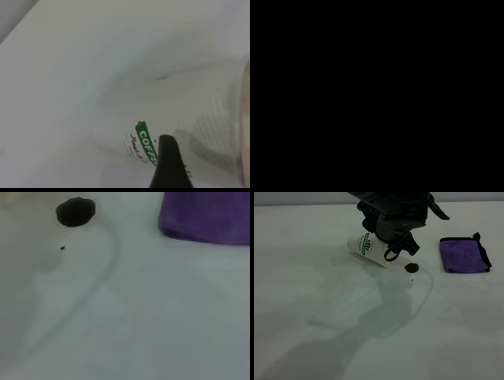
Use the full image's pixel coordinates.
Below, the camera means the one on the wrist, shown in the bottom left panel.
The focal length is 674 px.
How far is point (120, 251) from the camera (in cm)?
58.2
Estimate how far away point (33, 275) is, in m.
0.576
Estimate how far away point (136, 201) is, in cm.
61.0
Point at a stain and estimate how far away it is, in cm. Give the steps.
Location: (77, 213)
Opposite edges: (55, 212), (95, 212)
Size in pixels = 95 - 55 = 40 px
Actual size ≈ 3.5 cm
Distance = focal length · actual size / size in pixels = 674 · 3.5 / 40 = 59.0 cm
